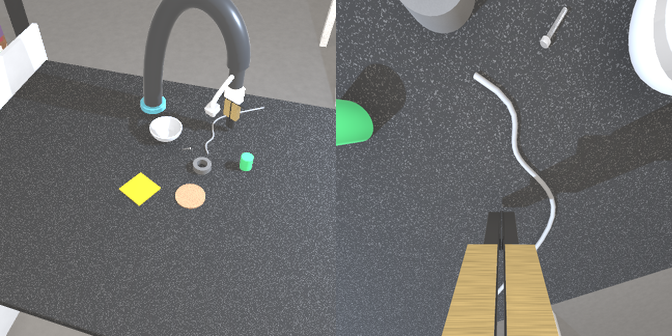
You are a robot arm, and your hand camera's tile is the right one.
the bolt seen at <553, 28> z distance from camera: 10 cm
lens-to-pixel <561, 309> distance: 174 cm
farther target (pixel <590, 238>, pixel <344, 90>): pixel <590, 238>
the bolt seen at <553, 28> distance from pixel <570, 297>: 34 cm
